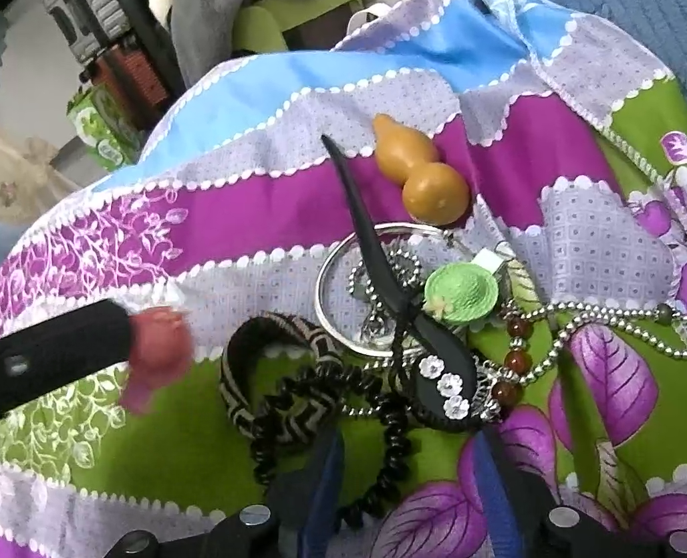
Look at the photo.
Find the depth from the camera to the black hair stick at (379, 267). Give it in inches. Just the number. 6.0
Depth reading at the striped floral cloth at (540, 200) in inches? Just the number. 5.7
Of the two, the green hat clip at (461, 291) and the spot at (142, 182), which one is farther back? spot at (142, 182)
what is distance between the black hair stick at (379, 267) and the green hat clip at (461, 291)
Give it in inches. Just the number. 1.2
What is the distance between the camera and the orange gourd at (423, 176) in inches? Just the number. 6.5
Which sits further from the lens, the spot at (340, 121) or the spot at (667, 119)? spot at (340, 121)
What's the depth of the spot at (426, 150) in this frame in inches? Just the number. 7.0
